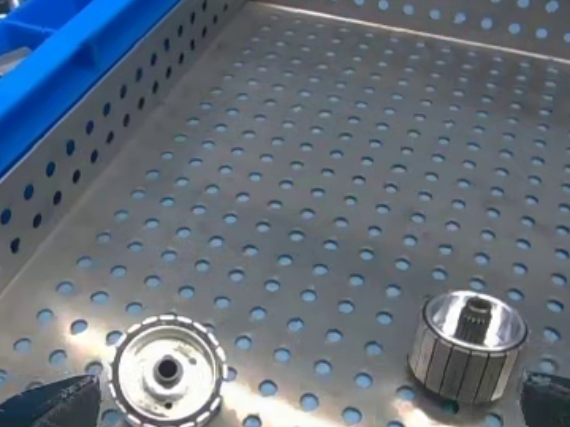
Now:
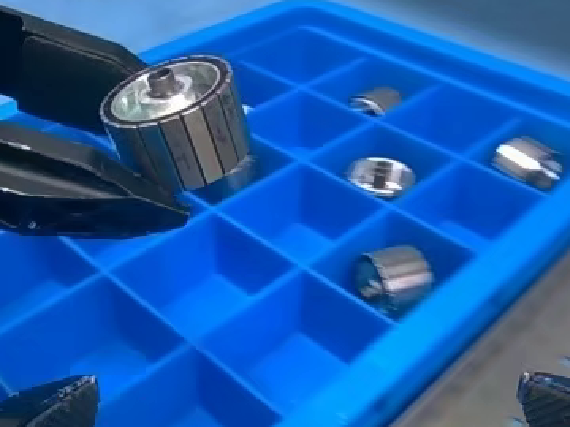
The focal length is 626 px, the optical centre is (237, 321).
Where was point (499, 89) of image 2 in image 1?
out of view
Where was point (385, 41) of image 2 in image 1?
out of view
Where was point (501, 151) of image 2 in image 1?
out of view
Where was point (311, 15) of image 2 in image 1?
out of view
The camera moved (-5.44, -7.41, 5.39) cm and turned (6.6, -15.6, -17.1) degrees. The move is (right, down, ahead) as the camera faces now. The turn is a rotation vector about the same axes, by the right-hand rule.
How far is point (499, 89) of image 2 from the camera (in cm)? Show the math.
In image 1: out of view, so can't triangulate
Depth ~ 33.9 cm
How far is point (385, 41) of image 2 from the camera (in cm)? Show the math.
In image 1: out of view, so can't triangulate
Depth ~ 38.2 cm
